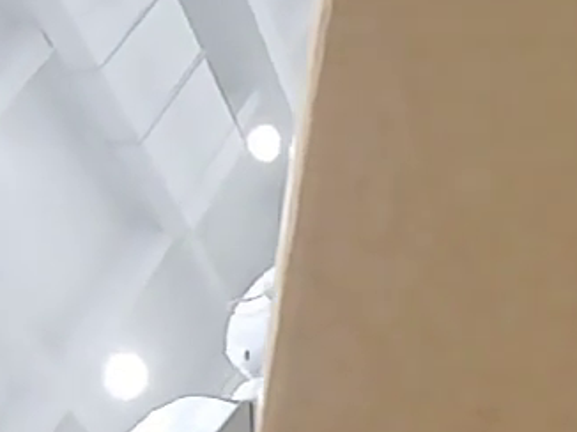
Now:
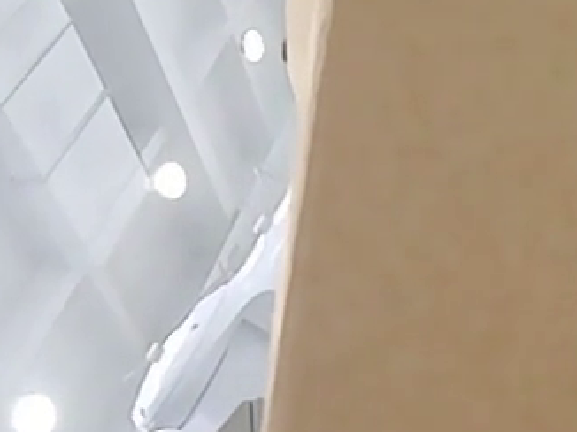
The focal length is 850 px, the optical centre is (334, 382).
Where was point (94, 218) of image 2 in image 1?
[188, 181]
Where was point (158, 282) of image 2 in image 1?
[249, 244]
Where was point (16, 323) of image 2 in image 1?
[111, 282]
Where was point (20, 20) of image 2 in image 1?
out of view
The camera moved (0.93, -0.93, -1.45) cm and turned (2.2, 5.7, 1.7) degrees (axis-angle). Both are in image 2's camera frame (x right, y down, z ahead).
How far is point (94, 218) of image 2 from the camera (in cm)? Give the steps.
Same point in image 1: (188, 181)
Lens distortion: small
With the camera's turn undone = (188, 181) rotated by (-2.2, -5.7, -1.7) degrees = (95, 217)
Shift in x = 95 - 94 = 1 px, too small to triangulate
Depth ≈ 441.1 cm
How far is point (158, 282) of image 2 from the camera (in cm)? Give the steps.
Same point in image 1: (249, 244)
Lens distortion: small
With the camera's turn undone = (249, 244) rotated by (-2.2, -5.7, -1.7) degrees = (160, 279)
Shift in y = 279 - 282 = -3 px, too small to triangulate
Depth ≈ 484.9 cm
